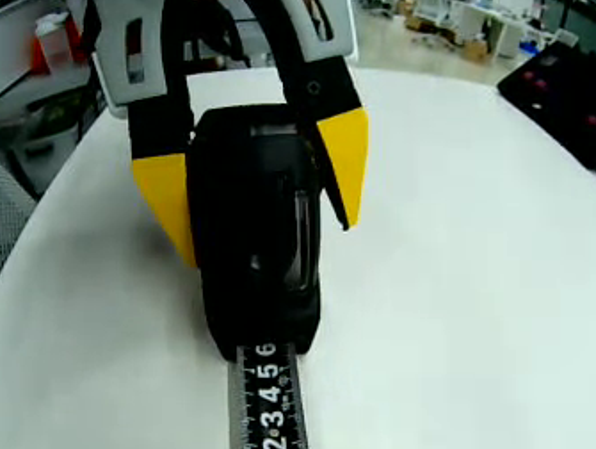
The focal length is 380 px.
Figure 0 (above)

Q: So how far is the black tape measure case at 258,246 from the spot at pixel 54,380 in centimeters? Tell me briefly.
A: Best guess: 11.8 centimetres.
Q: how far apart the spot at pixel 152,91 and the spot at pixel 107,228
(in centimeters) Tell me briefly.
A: Approximately 12.5 centimetres.
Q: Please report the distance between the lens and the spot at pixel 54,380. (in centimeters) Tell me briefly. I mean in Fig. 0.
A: 13.7 centimetres or so.
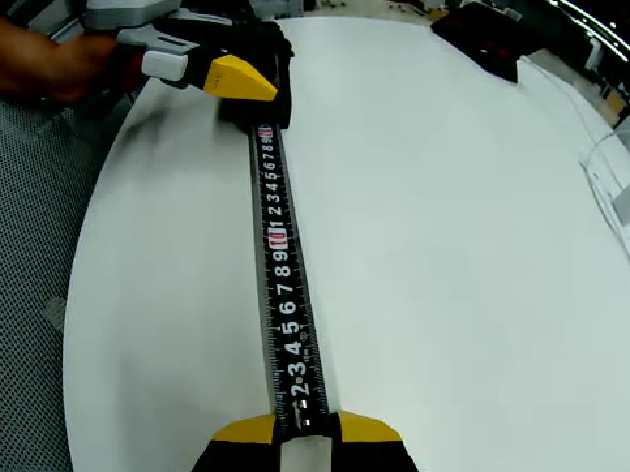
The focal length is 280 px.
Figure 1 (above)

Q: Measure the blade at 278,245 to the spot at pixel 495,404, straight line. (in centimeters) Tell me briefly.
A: Just about 15.7 centimetres.
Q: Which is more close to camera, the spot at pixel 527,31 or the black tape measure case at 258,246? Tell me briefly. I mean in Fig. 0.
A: The black tape measure case at 258,246 is nearer the lens.
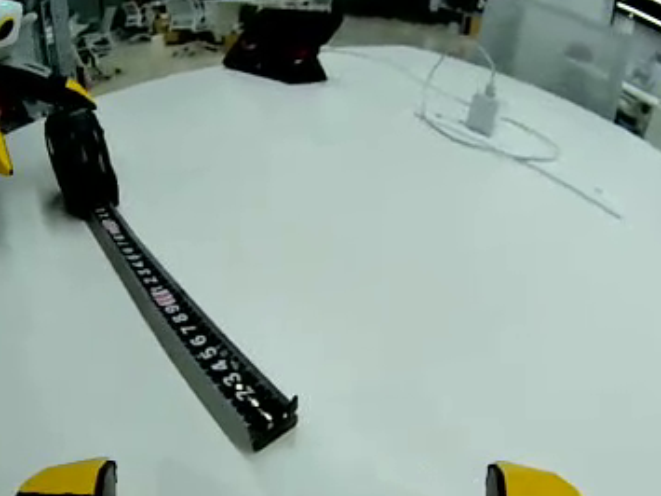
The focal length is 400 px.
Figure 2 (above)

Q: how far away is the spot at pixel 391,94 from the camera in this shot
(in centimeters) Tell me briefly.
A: I'd say 55.8 centimetres.
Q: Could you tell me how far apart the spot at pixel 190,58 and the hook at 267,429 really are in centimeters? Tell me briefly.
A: That's roughly 388.5 centimetres.
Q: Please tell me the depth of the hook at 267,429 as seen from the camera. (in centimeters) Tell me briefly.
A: 14.9 centimetres from the camera.
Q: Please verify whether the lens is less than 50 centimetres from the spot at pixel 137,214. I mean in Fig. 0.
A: Yep
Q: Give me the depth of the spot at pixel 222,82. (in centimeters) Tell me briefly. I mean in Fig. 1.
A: The spot at pixel 222,82 sits about 16.6 centimetres away.
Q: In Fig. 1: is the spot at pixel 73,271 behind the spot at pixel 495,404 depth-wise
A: Yep
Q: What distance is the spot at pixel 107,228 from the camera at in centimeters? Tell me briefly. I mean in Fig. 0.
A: The spot at pixel 107,228 sits about 22.1 centimetres away.
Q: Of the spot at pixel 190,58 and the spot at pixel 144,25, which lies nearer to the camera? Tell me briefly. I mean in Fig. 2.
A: That's the spot at pixel 190,58.
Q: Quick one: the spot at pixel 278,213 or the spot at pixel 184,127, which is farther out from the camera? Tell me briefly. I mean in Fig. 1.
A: Farther: the spot at pixel 184,127
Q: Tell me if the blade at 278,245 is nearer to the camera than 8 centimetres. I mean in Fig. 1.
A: Nope
